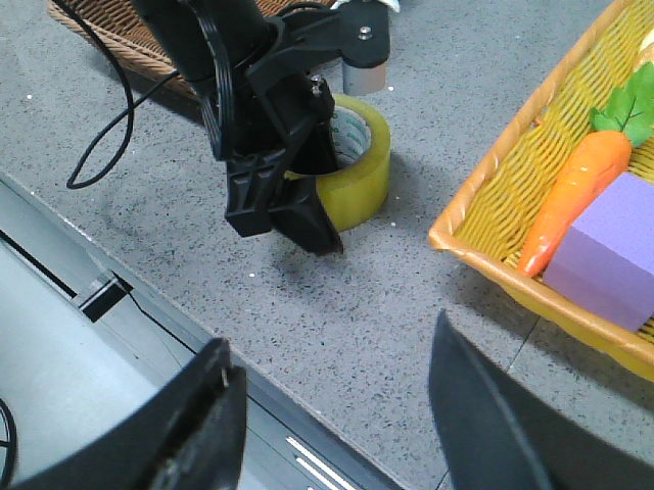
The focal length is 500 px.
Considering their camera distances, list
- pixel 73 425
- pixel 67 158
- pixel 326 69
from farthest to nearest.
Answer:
1. pixel 73 425
2. pixel 326 69
3. pixel 67 158

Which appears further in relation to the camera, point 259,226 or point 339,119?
point 339,119

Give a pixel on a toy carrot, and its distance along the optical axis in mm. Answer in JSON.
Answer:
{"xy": [572, 195], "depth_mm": 341}

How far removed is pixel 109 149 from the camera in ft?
1.506

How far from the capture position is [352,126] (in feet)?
1.319

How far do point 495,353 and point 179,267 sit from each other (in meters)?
0.226

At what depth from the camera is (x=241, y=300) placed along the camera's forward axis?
0.351 metres

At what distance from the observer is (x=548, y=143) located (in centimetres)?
37.1

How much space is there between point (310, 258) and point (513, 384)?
11.25 inches

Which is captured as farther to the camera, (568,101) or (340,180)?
(568,101)

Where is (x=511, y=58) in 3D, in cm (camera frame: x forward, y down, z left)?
(50.6, -17.4, -18.7)

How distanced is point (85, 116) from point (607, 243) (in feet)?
1.494

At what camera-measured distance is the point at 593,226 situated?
0.284m

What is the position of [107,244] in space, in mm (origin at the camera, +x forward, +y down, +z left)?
(390, 9, 167)

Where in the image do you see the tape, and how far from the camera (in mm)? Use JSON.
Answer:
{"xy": [363, 179], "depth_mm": 351}

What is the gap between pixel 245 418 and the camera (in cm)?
11.6

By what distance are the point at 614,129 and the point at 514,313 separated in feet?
0.566

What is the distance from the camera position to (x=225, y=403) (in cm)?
9.9

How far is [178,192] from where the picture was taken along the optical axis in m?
0.420
